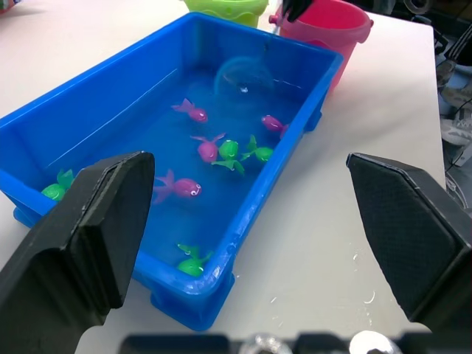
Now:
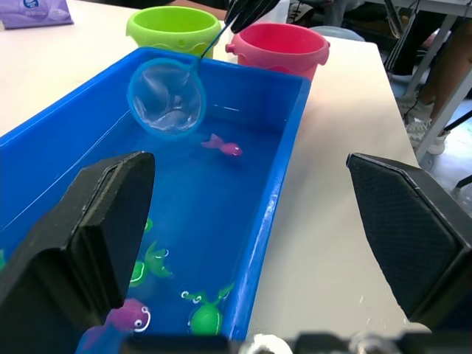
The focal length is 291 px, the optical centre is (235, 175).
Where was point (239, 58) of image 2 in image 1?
[281, 30]
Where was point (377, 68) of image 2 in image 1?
[427, 51]
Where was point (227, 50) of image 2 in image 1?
[270, 21]
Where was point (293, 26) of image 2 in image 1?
[338, 2]
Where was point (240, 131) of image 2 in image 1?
[272, 99]
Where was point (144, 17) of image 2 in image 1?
out of view
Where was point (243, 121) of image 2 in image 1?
[275, 89]
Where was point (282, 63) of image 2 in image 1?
[319, 37]
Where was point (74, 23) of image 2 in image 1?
out of view
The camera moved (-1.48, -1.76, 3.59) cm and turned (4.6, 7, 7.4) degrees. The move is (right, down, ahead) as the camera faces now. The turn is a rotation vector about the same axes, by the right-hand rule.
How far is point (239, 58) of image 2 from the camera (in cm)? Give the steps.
Same point in image 1: (281, 30)
Lens distortion: small
Corrected for the turn = (281, 30) rotated by (-4.6, -7, -7.4) degrees = (227, 57)
Shift in x = 227 - 239 = -12 px
Pixels from centre = 227 - 235 = -8 px
Depth = (focal length * move right - pixels from centre * move ahead) / shift = (291 * (-1.48) - (-8) * 3.59) / (-12) = (-430.68 - (-28.72)) / (-12) = -401.96 / (-12) = 33.5 cm
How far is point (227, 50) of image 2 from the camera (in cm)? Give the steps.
Same point in image 1: (270, 21)
Lens distortion: small
Corrected for the turn = (270, 21) rotated by (-4.6, -7, -7.4) degrees = (216, 49)
Shift in x = 216 - 227 = -11 px
Pixels from centre = 216 - 235 = -19 px
Depth = (focal length * move right - pixels from centre * move ahead) / shift = (291 * (-1.48) - (-19) * 3.59) / (-11) = (-430.68 - (-68.21)) / (-11) = -362.47 / (-11) = 33.0 cm
